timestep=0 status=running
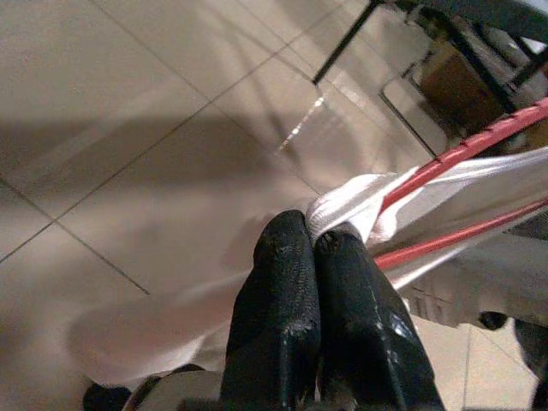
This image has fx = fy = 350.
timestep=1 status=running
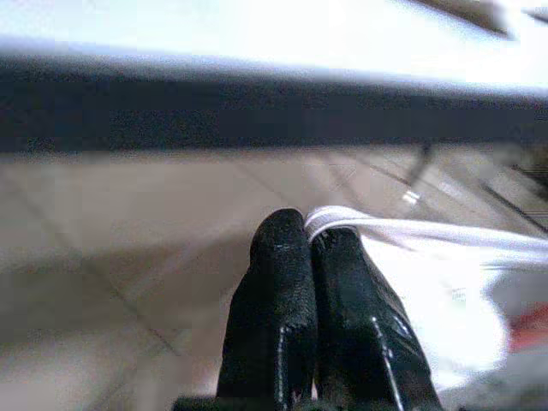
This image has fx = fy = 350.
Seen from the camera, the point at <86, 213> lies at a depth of 37.1 in.
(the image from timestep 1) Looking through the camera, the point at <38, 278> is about 32.8 in away.
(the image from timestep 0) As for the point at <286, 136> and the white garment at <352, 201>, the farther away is the point at <286, 136>.
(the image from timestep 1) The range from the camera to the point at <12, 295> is 32.0 in.
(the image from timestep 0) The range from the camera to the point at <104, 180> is 32.2 in.
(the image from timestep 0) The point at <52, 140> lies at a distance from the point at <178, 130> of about 11.6 in.
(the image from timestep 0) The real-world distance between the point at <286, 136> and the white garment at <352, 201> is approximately 42.1 in.
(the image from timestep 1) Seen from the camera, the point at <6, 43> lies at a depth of 2.9 in.
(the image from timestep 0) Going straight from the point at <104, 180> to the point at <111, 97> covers 9.4 in.
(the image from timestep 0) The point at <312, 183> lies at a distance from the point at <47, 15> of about 33.8 in.
